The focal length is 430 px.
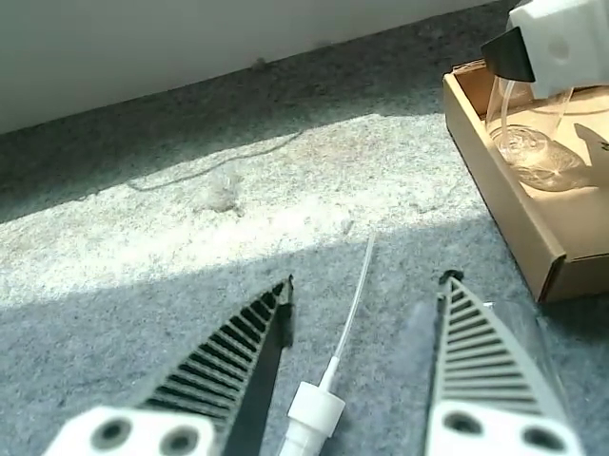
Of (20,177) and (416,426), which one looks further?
(20,177)

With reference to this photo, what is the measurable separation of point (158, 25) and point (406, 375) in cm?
35.1

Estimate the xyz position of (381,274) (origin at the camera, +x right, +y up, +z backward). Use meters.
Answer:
(0.044, -0.026, -0.244)

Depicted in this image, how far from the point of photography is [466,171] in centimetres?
27.6

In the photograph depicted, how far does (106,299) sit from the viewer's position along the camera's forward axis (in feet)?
0.916

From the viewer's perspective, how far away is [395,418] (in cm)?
19.8

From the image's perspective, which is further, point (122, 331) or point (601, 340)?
point (122, 331)

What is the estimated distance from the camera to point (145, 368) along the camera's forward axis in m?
0.243

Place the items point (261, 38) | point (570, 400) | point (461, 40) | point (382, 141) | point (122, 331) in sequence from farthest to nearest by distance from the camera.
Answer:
point (261, 38), point (461, 40), point (382, 141), point (122, 331), point (570, 400)

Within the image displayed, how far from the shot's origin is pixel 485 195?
25.3cm

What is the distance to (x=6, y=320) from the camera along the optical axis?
0.287 meters

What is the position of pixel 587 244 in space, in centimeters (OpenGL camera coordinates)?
(14.8, -0.9, -22.5)

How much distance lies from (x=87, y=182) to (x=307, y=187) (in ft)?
0.634

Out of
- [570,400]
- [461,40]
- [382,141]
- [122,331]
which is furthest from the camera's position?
[461,40]

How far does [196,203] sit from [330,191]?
0.100 metres

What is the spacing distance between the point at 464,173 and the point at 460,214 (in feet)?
0.111

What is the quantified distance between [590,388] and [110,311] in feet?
0.859

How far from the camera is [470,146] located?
0.260 metres

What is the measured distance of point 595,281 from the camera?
0.648 ft

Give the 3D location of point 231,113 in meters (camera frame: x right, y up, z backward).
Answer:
(-0.063, 0.099, -0.373)

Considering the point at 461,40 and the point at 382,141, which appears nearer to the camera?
the point at 382,141

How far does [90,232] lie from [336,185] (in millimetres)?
186

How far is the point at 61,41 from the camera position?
1.251 feet
